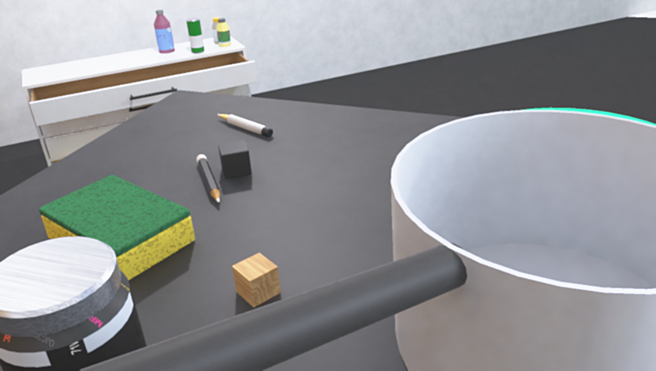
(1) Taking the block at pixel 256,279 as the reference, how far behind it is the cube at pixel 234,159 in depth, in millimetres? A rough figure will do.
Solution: ~173 millimetres.
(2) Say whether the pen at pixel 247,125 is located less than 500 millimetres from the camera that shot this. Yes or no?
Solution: No.
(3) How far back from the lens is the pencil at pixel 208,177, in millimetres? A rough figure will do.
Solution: ~575 millimetres.
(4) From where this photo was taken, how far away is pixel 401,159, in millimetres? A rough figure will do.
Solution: ~360 millimetres.
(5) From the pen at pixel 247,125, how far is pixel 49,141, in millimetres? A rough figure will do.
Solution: ~1790 millimetres.
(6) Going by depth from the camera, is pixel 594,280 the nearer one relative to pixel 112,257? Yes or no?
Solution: No.
